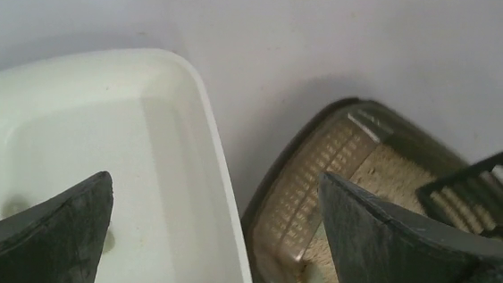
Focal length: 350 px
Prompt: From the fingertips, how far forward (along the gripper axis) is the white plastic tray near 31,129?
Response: The forward distance from the fingertips along the approach axis to the white plastic tray is 7.8 inches.

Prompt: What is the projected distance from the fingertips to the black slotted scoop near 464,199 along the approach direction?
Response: Along the gripper's pointing direction, the black slotted scoop near 464,199 lies ahead of the fingertips by 3.0 inches.

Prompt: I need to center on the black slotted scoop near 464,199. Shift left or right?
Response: In this image, the black slotted scoop near 464,199 sits on the gripper's right.

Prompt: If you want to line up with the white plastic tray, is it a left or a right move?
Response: The white plastic tray is positioned to the gripper's left.

